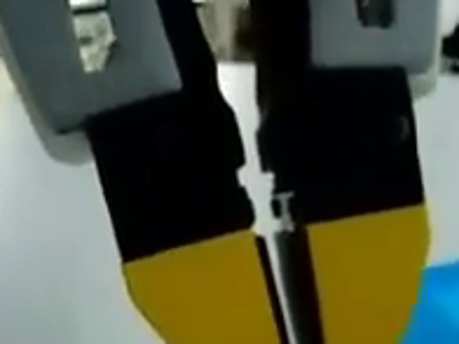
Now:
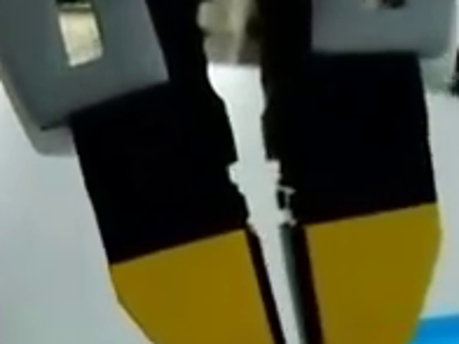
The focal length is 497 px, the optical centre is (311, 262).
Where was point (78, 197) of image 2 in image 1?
[93, 199]
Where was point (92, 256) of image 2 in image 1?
[107, 255]
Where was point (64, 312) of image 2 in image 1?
[89, 301]
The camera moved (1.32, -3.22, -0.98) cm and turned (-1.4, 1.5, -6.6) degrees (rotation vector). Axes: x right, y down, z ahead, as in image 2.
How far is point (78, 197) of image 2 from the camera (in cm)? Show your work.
In image 1: (93, 199)
Lens distortion: too large to triangulate
Estimated depth ≈ 39.6 cm
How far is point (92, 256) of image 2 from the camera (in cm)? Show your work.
In image 1: (107, 255)
Lens distortion: too large to triangulate
Estimated depth ≈ 34.7 cm
